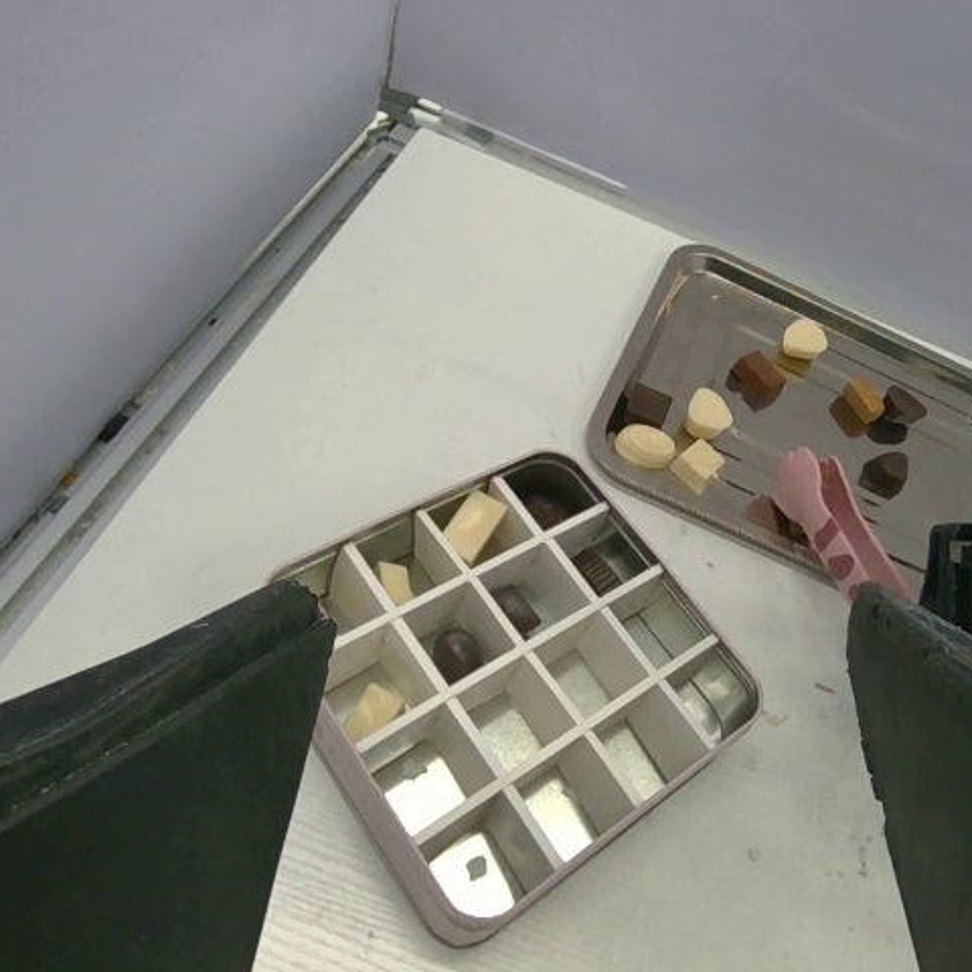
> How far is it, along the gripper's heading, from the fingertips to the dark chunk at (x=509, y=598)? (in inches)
6.2 in
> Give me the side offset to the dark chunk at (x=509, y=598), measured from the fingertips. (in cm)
4.7 cm to the left
